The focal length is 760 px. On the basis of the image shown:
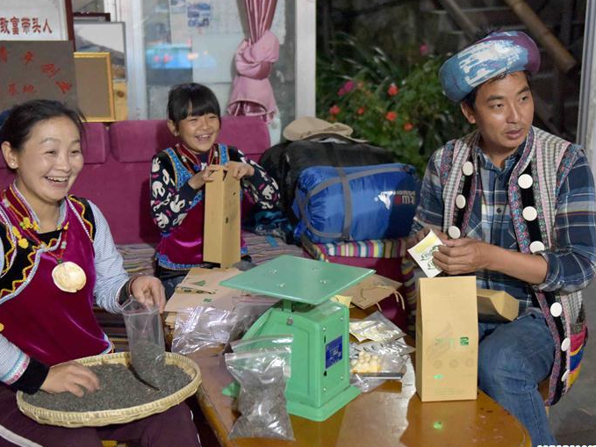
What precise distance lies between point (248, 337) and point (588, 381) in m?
1.94

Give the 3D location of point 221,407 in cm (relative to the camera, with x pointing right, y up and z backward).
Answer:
(-16, -39, -162)

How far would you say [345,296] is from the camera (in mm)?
2133

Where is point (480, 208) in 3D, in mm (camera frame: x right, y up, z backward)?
(511, 42, -2141)

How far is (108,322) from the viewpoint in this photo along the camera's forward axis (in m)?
2.87

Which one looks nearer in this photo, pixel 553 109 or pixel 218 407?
pixel 218 407

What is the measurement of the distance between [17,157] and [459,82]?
1153 millimetres

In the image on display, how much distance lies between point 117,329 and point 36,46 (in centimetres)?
154

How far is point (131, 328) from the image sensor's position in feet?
5.51

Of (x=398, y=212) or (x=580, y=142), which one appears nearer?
(x=398, y=212)

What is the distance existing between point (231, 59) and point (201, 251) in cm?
183

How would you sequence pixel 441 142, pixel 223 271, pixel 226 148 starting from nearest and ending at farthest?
pixel 223 271 → pixel 226 148 → pixel 441 142

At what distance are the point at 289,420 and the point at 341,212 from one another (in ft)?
5.53

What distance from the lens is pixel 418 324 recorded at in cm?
169

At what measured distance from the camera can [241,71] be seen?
4.21m

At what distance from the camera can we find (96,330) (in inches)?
80.6

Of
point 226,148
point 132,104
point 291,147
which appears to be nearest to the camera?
point 226,148

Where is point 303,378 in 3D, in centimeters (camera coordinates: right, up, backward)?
(1, -32, -159)

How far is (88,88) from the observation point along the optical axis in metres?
3.73

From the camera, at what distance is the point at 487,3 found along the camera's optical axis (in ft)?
21.9

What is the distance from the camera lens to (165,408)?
1574 mm

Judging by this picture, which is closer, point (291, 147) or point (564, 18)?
point (291, 147)

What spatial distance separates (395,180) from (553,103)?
3.29m
